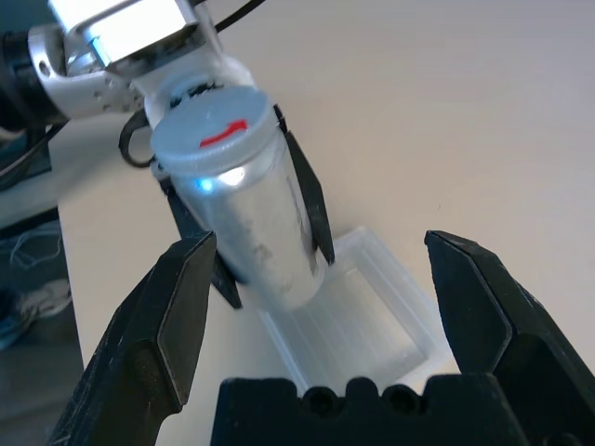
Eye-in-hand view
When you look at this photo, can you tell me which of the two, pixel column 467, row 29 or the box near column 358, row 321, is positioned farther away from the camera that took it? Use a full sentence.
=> Of pixel column 467, row 29 and the box near column 358, row 321, the more distant from the viewpoint is pixel column 467, row 29.
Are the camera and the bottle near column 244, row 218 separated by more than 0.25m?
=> no
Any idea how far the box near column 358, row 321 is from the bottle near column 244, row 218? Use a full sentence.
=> Measured in 3D, the distance from the box near column 358, row 321 to the bottle near column 244, row 218 is 0.156m.
